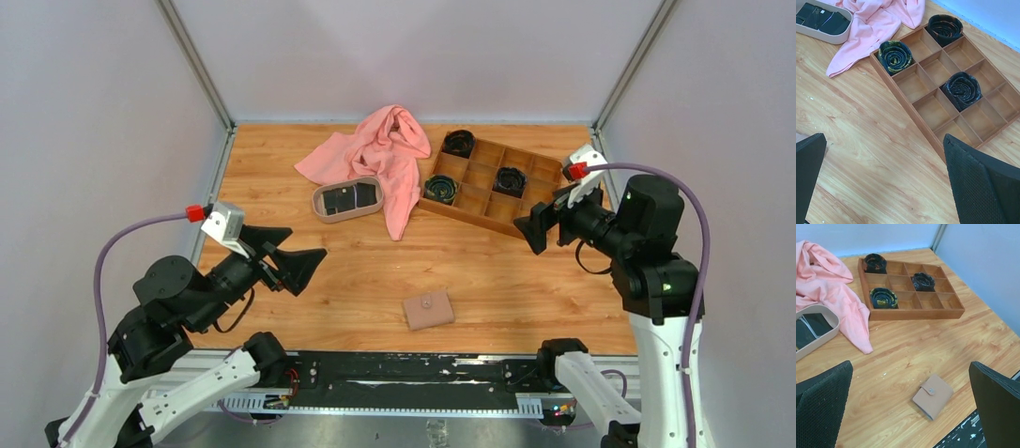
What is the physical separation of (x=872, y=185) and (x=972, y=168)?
0.395 metres

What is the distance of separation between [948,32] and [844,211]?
52.5 cm

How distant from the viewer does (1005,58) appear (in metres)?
0.626

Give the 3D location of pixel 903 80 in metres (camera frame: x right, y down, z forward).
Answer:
(-0.013, -0.085, 0.545)

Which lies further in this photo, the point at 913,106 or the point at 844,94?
the point at 844,94

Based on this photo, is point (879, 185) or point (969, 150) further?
point (879, 185)

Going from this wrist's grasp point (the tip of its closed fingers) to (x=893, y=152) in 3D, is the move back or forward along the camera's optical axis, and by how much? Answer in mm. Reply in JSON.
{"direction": "forward", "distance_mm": 334}

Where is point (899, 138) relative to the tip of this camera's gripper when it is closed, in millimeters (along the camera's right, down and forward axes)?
(-2, 46, 348)

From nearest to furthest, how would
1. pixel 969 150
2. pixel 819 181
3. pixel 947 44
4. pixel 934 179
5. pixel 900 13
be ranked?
pixel 969 150, pixel 819 181, pixel 934 179, pixel 947 44, pixel 900 13

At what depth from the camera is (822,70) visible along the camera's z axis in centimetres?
52.7

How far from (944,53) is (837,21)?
12.52 inches

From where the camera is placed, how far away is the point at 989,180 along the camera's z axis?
0.267 ft

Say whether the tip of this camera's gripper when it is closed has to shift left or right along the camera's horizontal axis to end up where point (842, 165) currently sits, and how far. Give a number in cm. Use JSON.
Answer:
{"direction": "left", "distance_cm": 13.3}

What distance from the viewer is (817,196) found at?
0.424 meters

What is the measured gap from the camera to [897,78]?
1.704 feet

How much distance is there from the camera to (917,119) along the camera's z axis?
1.592ft

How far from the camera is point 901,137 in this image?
1.631 feet

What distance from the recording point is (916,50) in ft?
1.907

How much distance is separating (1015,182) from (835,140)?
457 millimetres

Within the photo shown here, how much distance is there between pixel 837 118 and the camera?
489 millimetres

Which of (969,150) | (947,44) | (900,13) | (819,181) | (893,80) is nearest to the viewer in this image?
(969,150)

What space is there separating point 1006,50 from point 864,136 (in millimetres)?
501

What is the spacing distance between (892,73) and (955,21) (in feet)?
0.760

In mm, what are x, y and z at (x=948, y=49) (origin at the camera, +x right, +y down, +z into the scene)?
(111, -176, 571)

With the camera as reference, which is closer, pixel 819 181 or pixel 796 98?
pixel 819 181

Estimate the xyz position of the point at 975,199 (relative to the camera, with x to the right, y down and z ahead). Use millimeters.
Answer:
(30, 40, 94)

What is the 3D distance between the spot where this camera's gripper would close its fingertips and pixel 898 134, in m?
0.353
